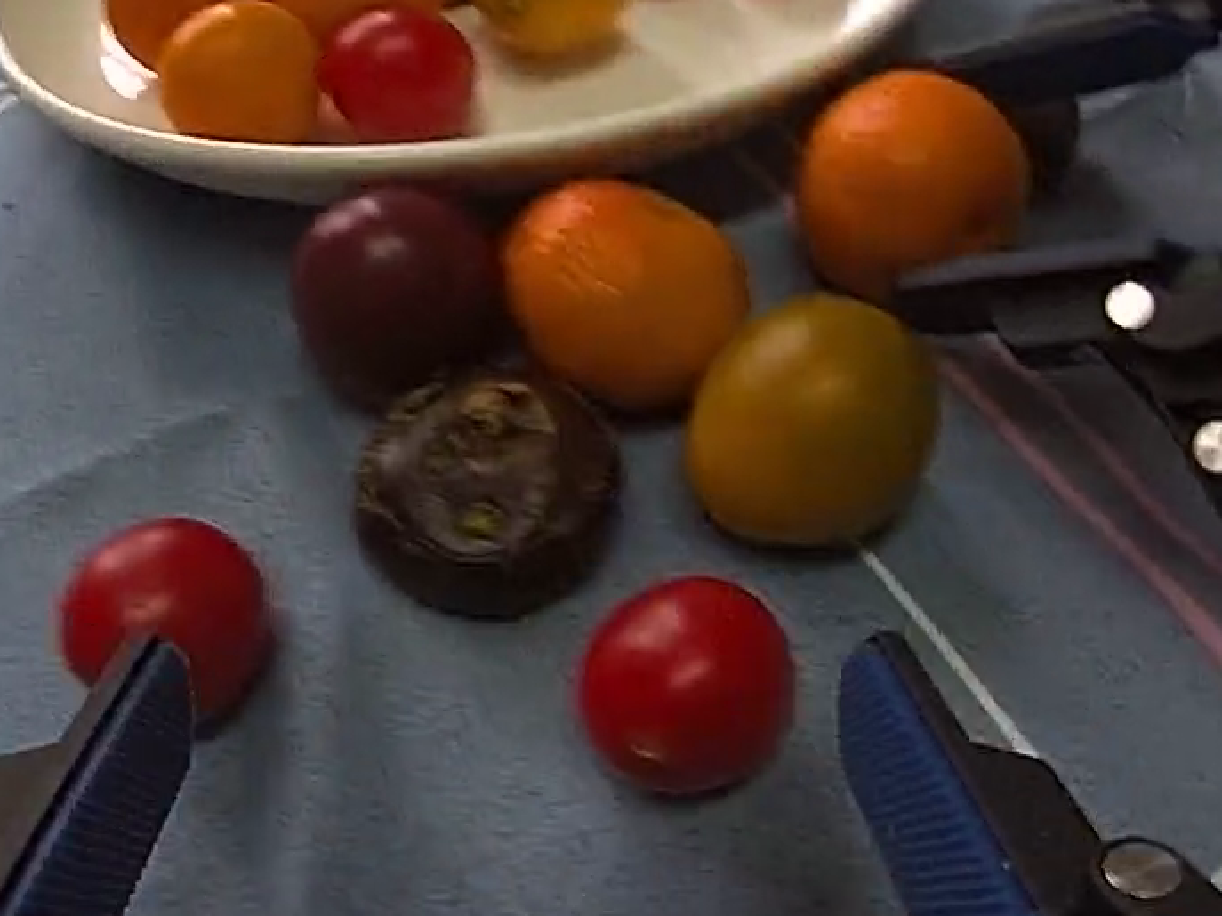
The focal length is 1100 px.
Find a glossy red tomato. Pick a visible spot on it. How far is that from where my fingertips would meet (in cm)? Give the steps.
Where the fingertips would meet: at (510, 658), depth: about 13.1 cm
Glossy red tomato: at (682, 683), depth: about 13.4 cm
Ahead = object depth - fingertip depth = 13.4 - 13.1 = 0.3 cm
Right of the fingertips: about 2.2 cm
Down from the fingertips: about 0.5 cm
Distance = sqrt(ahead^2 + right^2 + down^2) = sqrt(0.3^2 + 2.2^2 + 0.5^2) = 2.3 cm
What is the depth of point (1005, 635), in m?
0.156
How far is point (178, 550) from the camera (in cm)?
15.4
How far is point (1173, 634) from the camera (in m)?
0.151
